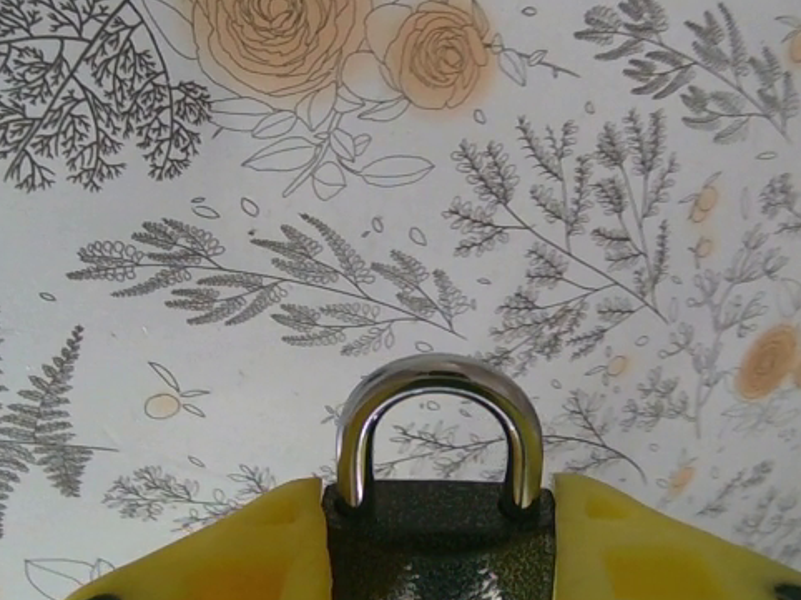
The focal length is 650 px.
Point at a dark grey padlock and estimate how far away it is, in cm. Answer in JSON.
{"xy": [441, 562], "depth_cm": 8.2}
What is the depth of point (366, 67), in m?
0.16
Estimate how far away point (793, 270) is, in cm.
27.5
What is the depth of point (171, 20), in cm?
13.5
